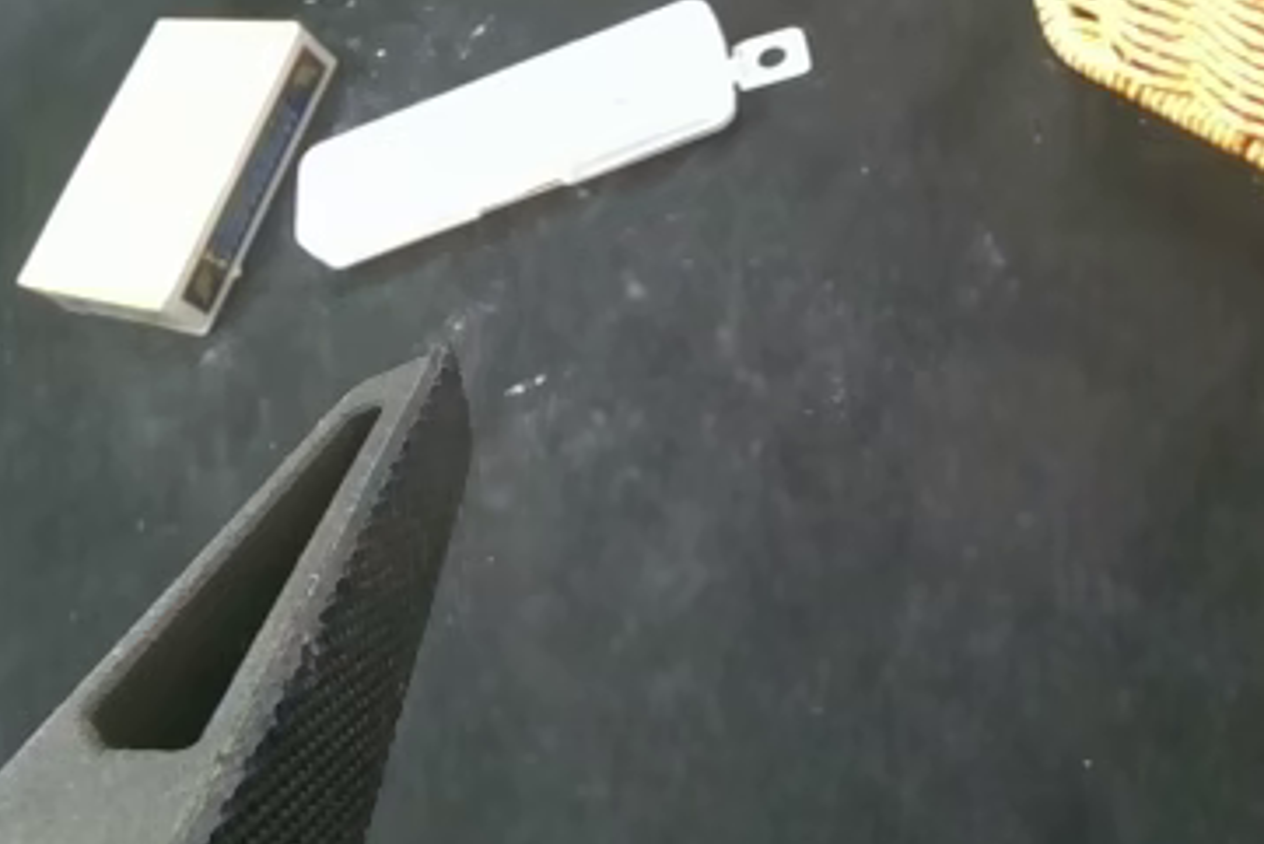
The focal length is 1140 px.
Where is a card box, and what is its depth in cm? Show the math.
Position in the image: (173, 169)
Endpoints: (109, 314), (255, 23)
Apparent size = sqrt((255 - 109)**2 + (314 - 23)**2) = 326 px
Physical size ~ 9.9 cm
Depth = focal length * physical size / apparent size = 1140 * 9.9 / 326 = 34.6 cm
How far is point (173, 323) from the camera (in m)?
0.324
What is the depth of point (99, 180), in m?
0.339
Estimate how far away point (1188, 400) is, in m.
0.227
